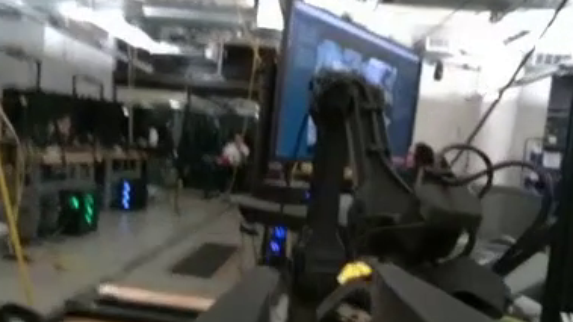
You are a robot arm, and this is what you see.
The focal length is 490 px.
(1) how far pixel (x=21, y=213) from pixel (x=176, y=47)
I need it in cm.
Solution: I get 248.5 cm.
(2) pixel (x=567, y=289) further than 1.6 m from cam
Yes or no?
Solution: no
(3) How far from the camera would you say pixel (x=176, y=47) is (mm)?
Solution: About 5607 mm from the camera.
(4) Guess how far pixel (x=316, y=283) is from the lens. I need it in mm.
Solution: Around 722 mm.
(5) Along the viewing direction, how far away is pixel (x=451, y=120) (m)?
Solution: It's roughly 5.382 m from the lens.
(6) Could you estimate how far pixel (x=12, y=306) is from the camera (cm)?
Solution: I'd say 65.4 cm.
